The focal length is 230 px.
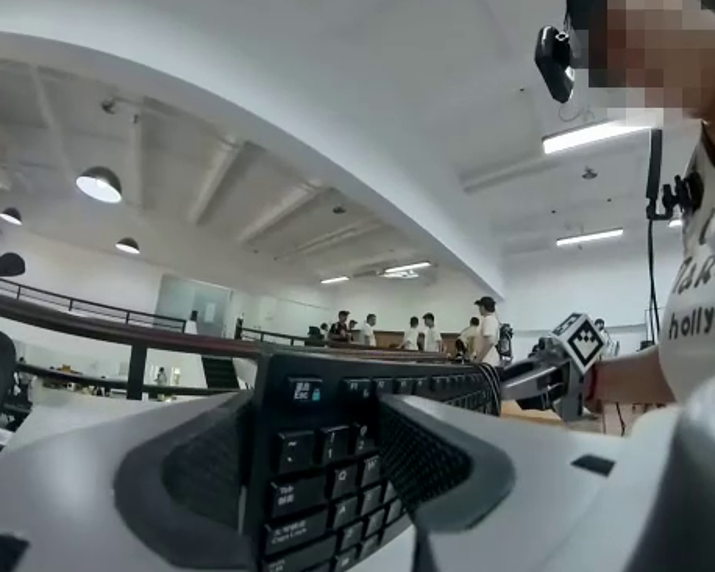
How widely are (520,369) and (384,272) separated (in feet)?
18.569

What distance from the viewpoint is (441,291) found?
18.981ft

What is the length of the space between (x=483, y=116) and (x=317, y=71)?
1997mm

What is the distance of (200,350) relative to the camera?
0.784 meters

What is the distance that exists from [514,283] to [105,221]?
367.29 inches

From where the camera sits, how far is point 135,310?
4.047 meters

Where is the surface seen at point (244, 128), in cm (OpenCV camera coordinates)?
(-59.2, -87.2, 105.4)

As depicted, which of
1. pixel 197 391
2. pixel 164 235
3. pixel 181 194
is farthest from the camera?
pixel 164 235

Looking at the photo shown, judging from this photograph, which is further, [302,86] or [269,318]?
[269,318]

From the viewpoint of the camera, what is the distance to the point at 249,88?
973 mm

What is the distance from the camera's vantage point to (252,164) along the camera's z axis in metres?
3.362

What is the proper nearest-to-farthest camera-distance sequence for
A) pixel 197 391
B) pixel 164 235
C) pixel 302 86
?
1. pixel 197 391
2. pixel 302 86
3. pixel 164 235

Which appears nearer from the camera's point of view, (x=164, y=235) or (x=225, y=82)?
(x=225, y=82)

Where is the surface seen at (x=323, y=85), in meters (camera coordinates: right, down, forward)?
(-0.197, -1.494, 1.429)

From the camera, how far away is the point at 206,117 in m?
0.939

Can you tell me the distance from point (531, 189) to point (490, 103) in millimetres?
1698

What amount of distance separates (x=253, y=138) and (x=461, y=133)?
2598 mm

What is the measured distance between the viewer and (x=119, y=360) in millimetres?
3505

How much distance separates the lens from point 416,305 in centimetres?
597.9

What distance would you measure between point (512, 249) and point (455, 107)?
12.286 ft

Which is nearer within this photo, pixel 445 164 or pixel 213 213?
pixel 445 164

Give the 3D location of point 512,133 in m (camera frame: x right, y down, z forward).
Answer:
(1.982, -1.848, 2.433)

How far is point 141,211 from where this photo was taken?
4.064 metres
